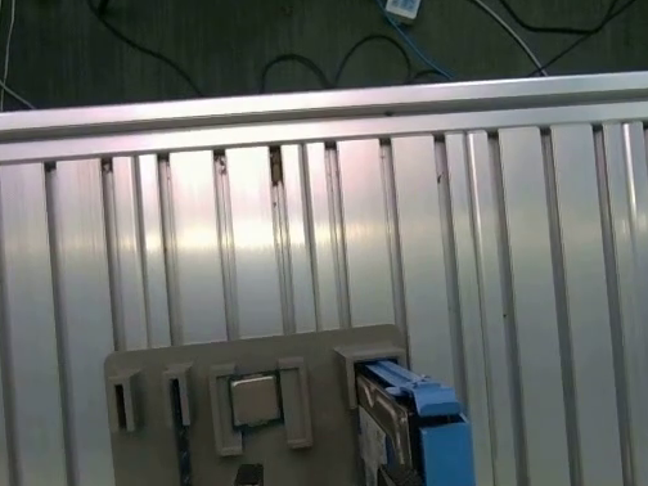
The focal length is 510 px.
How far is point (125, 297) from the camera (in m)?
0.36
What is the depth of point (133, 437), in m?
0.35
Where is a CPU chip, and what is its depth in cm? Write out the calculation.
Pixel: (256, 400)
Endpoints: (252, 376), (257, 426)
Apparent size = sqrt((257 - 252)^2 + (426 - 376)^2) = 50 px
Physical size ≈ 3.4 cm
Distance = focal length * physical size / apparent size = 510 * 3.4 / 50 = 34.7 cm
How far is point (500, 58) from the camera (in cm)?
123.5
